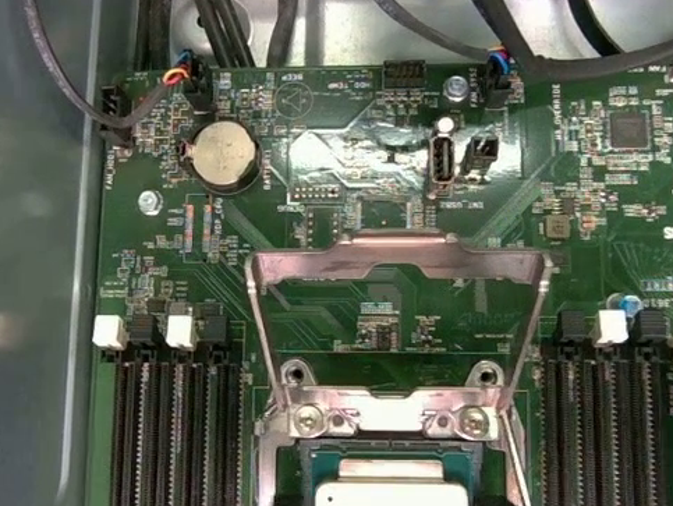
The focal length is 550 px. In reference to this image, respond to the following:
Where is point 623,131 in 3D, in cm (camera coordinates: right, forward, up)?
(8.7, 16.6, 3.7)

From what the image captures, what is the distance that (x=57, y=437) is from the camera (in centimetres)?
15.4

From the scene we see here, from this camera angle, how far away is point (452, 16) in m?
0.191

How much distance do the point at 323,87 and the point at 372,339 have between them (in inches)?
3.16

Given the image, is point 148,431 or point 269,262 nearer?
point 269,262

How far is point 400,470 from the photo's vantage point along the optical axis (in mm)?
149

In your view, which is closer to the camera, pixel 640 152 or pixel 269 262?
pixel 269 262

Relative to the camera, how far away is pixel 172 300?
168mm

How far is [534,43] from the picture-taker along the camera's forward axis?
187 mm

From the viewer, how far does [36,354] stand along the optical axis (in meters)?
0.146

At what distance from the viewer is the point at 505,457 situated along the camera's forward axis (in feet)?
0.498

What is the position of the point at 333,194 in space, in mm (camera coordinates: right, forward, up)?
(-1, 170, 18)

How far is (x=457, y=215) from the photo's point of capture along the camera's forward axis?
166 millimetres

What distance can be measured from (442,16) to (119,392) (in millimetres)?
161

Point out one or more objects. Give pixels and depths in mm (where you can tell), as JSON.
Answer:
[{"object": "cpu cover", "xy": [397, 262]}, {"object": "coin battery", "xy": [223, 154], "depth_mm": 169}]

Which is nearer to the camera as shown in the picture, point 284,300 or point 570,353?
point 570,353

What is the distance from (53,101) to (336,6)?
0.099 m

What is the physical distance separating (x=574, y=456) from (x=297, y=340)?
8.5 cm
